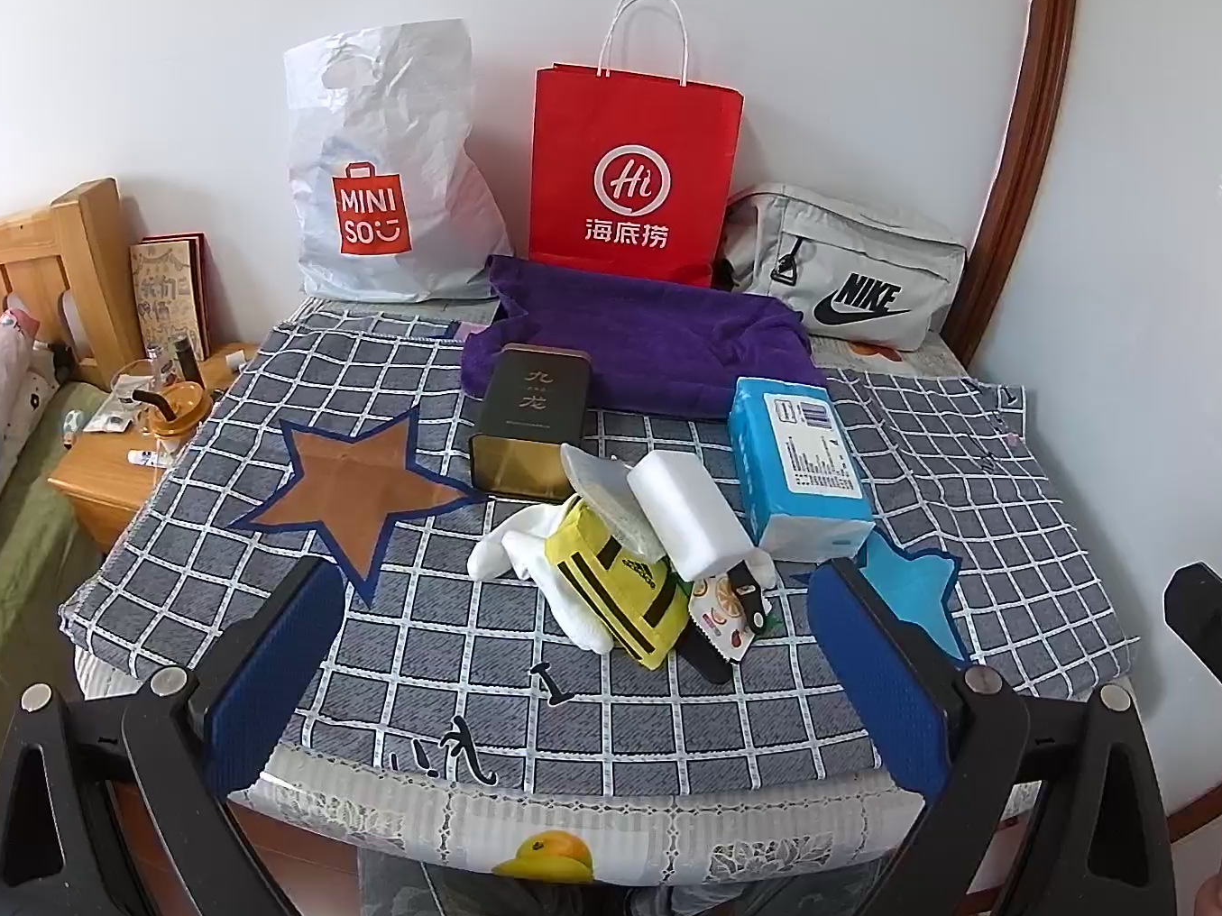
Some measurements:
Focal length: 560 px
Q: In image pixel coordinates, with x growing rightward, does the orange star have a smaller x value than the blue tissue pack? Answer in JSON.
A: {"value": "yes"}
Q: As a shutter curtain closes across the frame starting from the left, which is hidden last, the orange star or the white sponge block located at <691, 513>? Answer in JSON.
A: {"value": "the white sponge block"}
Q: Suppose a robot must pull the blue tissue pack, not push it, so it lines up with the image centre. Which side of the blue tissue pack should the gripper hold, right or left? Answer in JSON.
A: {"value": "left"}
